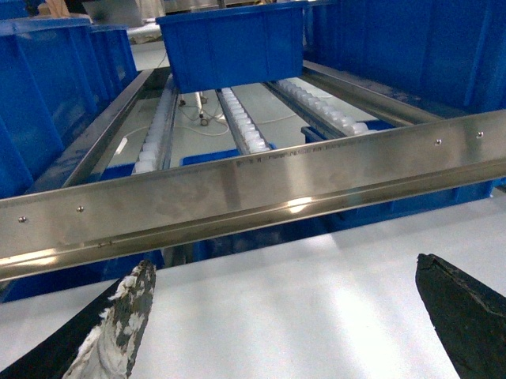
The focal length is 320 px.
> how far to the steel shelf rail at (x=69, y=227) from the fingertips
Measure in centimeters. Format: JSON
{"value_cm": 30.6}
